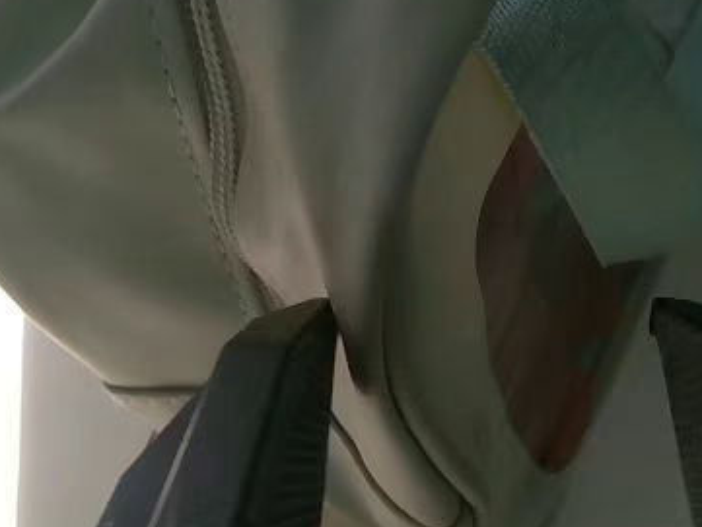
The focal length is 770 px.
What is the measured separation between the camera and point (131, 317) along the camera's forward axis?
0.485 ft

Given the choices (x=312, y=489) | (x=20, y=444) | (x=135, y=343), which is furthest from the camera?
(x=20, y=444)

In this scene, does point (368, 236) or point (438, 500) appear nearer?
point (368, 236)

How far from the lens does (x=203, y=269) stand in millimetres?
134

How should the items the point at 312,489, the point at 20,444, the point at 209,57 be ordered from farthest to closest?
the point at 20,444 → the point at 209,57 → the point at 312,489

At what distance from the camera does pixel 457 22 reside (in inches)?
3.70

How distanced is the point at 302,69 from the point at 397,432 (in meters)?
0.053

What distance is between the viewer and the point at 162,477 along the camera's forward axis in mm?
68

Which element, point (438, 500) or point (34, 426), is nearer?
point (438, 500)

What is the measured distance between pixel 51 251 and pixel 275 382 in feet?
0.257

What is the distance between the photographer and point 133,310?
0.146 meters

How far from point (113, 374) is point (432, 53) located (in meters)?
0.105

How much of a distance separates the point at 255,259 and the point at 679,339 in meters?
0.064

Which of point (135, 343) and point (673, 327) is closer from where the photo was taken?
point (673, 327)

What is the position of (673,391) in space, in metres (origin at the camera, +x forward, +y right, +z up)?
(0.095, 0.042, -0.017)

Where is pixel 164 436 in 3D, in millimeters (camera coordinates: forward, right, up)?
(73, -17, -16)

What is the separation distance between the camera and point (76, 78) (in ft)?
0.391

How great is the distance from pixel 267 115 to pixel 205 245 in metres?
0.033

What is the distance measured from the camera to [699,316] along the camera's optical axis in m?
0.092

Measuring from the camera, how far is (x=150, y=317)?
0.146 m

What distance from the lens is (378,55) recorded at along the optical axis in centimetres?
9.6

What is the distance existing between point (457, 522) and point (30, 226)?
90 mm

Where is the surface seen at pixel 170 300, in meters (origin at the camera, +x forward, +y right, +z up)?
(0.141, -0.032, -0.007)
